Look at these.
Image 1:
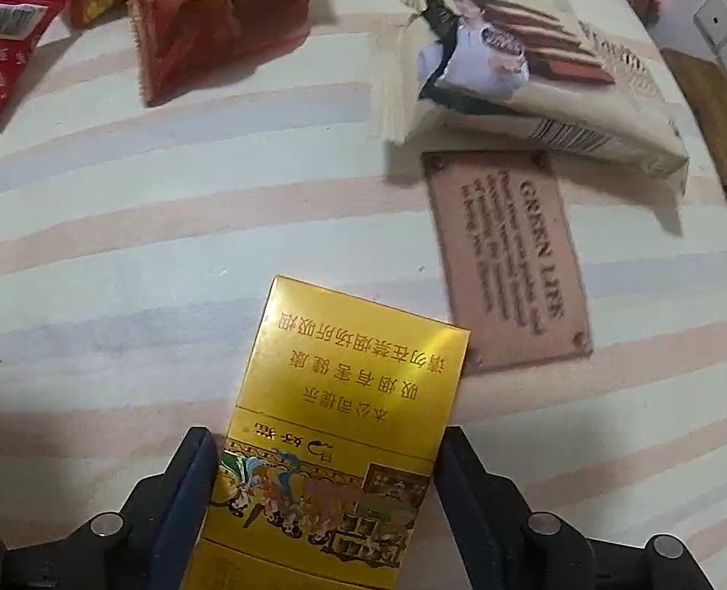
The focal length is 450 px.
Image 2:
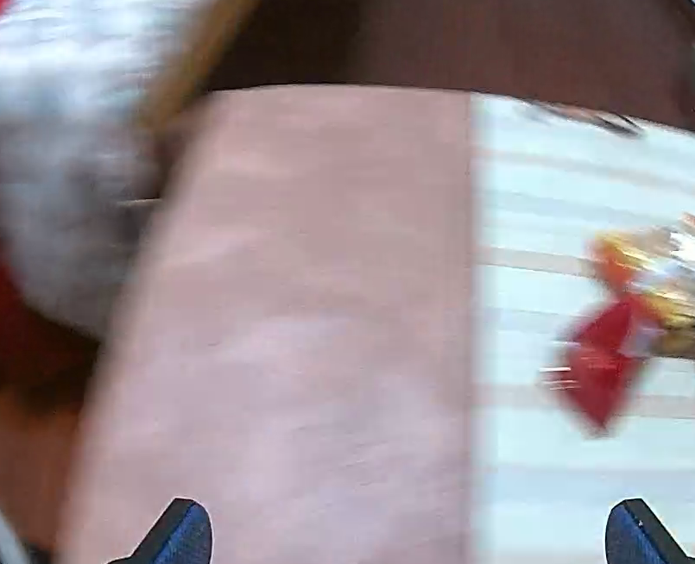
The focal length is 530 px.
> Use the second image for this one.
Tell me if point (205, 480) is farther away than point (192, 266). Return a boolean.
False
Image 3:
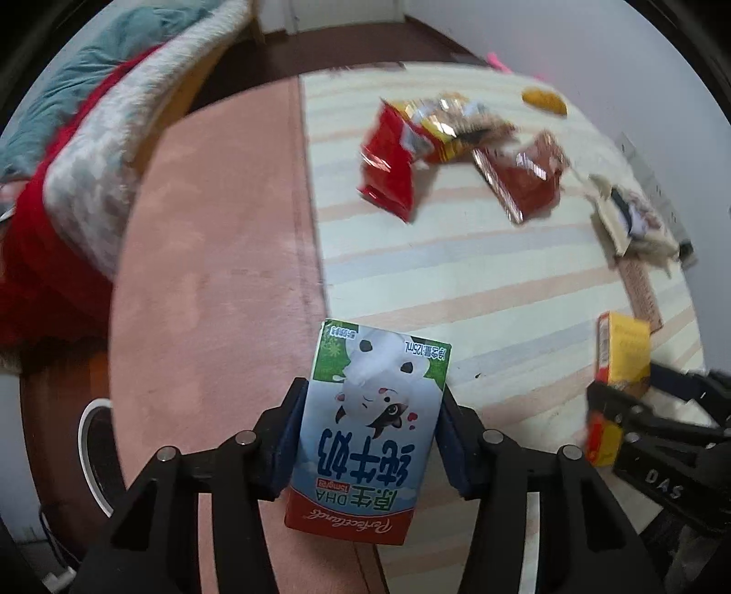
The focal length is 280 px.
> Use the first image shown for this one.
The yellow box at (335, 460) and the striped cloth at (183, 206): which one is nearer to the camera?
The yellow box.
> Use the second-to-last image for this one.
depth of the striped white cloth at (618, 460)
0.222 meters.
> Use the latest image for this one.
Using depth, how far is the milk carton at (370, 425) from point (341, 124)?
0.235 meters.
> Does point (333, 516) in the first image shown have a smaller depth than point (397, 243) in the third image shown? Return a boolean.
True
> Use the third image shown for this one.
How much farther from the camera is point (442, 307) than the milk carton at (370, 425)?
0.065 meters.
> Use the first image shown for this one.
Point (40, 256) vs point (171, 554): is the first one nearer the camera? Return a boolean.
False
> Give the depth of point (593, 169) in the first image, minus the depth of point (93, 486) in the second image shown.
-0.074 meters.
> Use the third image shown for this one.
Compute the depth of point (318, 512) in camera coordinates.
0.084 meters.
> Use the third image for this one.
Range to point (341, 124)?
0.207 meters.
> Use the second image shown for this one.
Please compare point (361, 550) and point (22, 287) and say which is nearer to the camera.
Point (361, 550).
